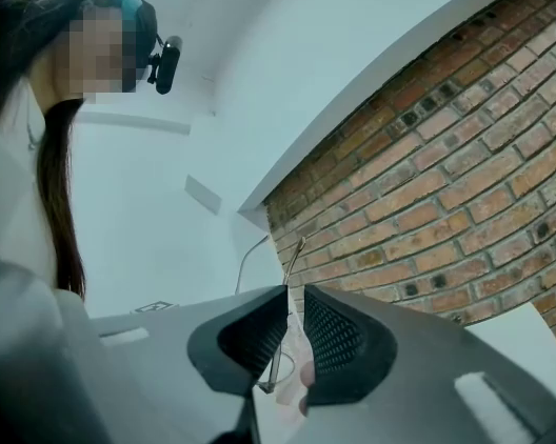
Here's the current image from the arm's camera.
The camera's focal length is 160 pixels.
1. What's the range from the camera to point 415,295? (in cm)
31.3
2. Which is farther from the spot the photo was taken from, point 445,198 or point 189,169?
point 189,169
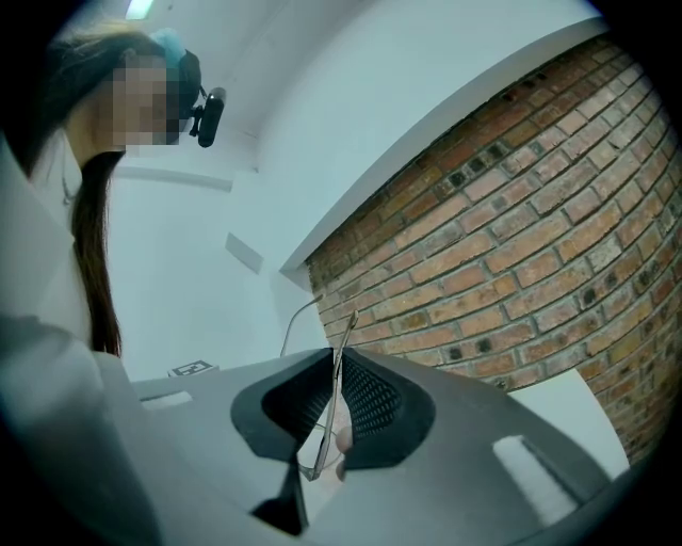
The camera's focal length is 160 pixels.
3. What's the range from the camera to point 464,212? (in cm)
35.1
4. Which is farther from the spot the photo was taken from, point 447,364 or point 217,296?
point 217,296
